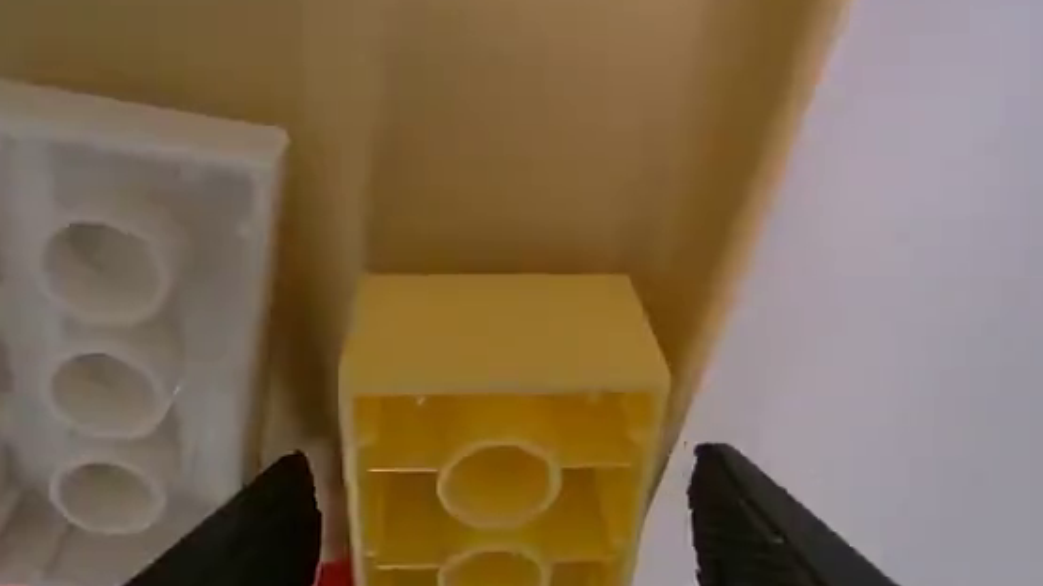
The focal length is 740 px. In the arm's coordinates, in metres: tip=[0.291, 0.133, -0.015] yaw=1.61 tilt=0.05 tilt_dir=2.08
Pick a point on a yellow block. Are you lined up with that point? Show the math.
Yellow block: pixel (506, 333)
Going straight down, the gripper lands at: (508, 489)
Gap right in the image: about 0.000 m
Gap up in the image: about 0.029 m
Image right, in the arm's axes = (cos(yaw), sin(yaw)) = (cos(1.61), sin(1.61)) = (-0.039, 0.999)
Image up, in the arm's axes = (-sin(yaw), cos(yaw)) = (-0.999, -0.039)
Move = gap right * image right + gap up * image up = 0.000 * (-0.039, 0.999) + 0.029 * (-0.999, -0.039) = (-0.029, -0.001) m
New position = tip + move = (0.291, 0.133) + (-0.029, -0.001) = (0.262, 0.132) m
Distance to move = sqrt((-0.029)^2 + (-0.001)^2) = 0.029 m
Lined up (within 0.02 m)? 0.029 >= 0.02, so no
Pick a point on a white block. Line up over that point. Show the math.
White block: pixel (108, 329)
Going straight down, the gripper lands at: (508, 489)
Gap right in the image: about -0.044 m
Gap up in the image: about 0.027 m
Image right, in the arm's axes = (cos(yaw), sin(yaw)) = (cos(1.61), sin(1.61)) = (-0.039, 0.999)
Image up, in the arm's axes = (-sin(yaw), cos(yaw)) = (-0.999, -0.039)
Move = gap right * image right + gap up * image up = -0.044 * (-0.039, 0.999) + 0.027 * (-0.999, -0.039) = (-0.025, -0.045) m
New position = tip + move = (0.291, 0.133) + (-0.025, -0.045) = (0.266, 0.088) m
Distance to move = sqrt((-0.025)^2 + (-0.045)^2) = 0.051 m
Already lined up (within 0.02 m)? 0.051 >= 0.02, so no
